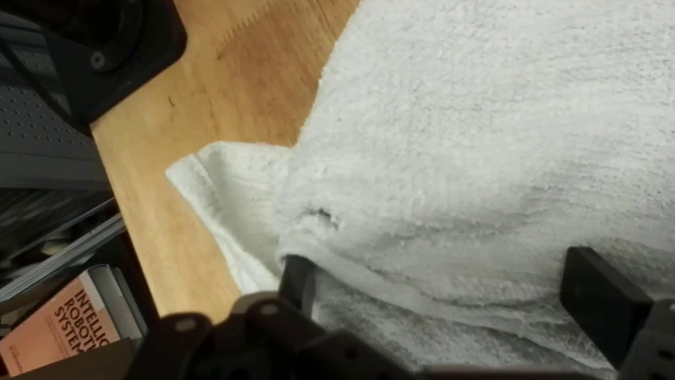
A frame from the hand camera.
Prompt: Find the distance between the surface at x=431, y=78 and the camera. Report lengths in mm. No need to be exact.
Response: 159 mm

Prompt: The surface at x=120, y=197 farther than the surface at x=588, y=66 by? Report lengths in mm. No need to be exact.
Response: 119 mm

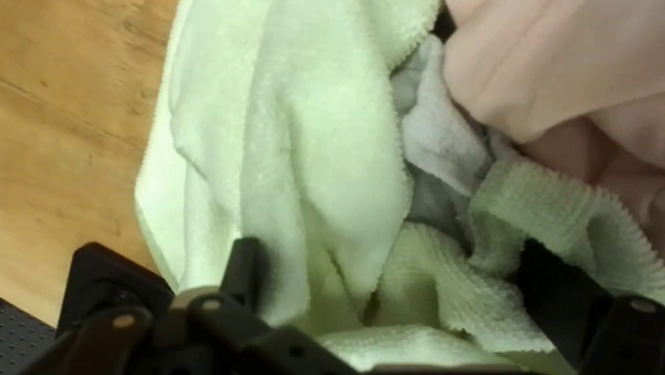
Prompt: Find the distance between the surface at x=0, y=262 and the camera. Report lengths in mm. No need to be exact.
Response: 306 mm

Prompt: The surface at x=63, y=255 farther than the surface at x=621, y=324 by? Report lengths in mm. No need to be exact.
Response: 191 mm

